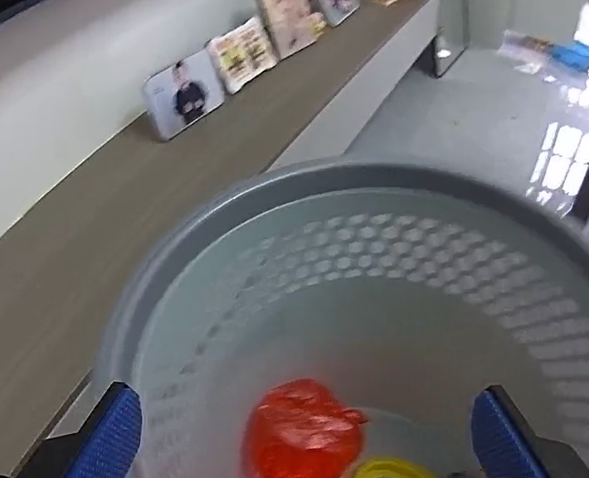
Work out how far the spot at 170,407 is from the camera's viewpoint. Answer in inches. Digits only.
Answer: 9.7
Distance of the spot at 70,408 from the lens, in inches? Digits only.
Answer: 21.0
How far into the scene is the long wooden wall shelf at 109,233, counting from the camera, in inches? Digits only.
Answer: 28.5
